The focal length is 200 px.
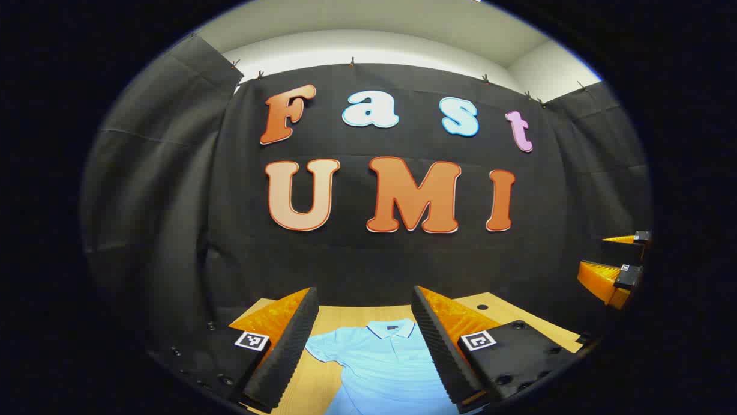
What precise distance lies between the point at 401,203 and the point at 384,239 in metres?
0.177

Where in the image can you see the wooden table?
[317,384]

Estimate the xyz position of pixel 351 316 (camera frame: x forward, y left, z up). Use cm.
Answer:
(65.4, 6.5, -49.7)

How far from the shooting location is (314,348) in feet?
1.370

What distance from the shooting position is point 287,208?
734 mm

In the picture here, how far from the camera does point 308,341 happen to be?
17.71 inches

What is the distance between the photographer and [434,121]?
2.480ft

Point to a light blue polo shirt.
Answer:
(380, 366)

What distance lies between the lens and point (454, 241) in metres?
0.702

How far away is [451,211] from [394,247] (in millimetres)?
286

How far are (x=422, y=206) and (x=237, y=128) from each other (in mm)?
995

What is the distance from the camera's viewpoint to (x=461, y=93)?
731 millimetres

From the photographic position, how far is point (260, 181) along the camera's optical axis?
0.739 m

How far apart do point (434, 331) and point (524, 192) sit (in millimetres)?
972

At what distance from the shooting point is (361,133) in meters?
0.757

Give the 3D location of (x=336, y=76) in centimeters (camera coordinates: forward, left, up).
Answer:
(77.0, 15.9, 77.6)

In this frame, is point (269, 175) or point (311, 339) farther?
point (269, 175)

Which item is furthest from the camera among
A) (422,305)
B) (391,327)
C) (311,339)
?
(391,327)
